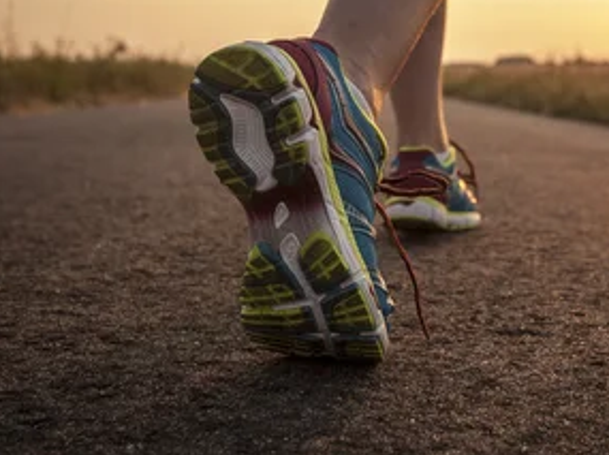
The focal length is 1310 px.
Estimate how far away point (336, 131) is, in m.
1.011
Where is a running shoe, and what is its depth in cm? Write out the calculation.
Pixel: (300, 193)
Opposite edges: (261, 43), (338, 355)
Apparent span = √((338 − 261)² + (355 − 43)²) = 321 px
Real span ≈ 24.0 cm
Distance = focal length × real span ÷ apparent span = 1310 × 24.0 ÷ 321 = 97.9 cm
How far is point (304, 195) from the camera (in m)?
0.975
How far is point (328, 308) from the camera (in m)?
0.970
